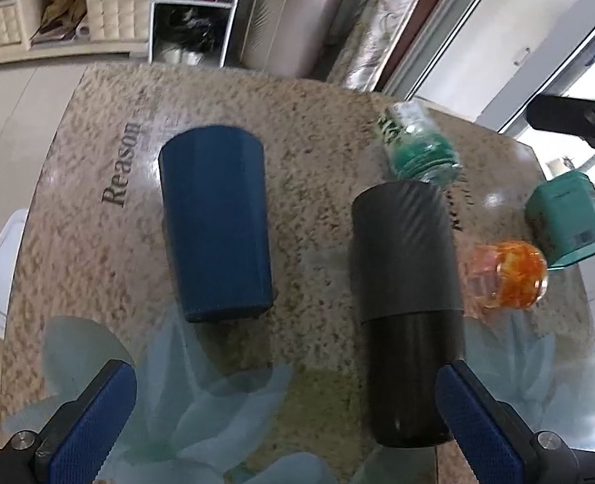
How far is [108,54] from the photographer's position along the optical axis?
4.170 ft

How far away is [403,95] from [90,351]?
1.563 metres

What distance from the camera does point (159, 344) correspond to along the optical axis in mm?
216

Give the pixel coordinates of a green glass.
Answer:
(418,146)

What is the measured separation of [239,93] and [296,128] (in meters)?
0.071

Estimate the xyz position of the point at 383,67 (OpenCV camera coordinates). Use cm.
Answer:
(34.8, -71.1, 130.8)

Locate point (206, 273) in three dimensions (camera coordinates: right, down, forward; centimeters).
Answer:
(-5.0, 1.7, 19.1)

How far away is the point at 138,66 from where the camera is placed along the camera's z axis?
320mm

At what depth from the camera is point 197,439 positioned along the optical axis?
195 millimetres

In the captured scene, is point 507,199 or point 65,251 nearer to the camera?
point 65,251

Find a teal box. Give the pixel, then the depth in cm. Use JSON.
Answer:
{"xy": [570, 217], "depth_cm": 31.4}

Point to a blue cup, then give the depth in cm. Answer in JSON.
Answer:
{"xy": [215, 228], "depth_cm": 19.7}

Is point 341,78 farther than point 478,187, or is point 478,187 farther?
point 341,78

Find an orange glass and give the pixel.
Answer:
(505,273)

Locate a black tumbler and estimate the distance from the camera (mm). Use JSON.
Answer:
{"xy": [407, 304], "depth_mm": 206}

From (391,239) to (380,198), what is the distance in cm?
3.2

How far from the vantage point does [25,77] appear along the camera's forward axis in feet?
3.619

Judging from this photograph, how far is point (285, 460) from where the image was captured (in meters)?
0.204

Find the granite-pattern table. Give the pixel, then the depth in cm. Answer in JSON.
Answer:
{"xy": [299, 105], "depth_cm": 35.2}

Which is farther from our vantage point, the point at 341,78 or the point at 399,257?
the point at 341,78

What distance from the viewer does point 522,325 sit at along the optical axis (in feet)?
1.037

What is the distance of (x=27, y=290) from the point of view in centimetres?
20.0

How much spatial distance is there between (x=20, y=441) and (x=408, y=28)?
148.0cm
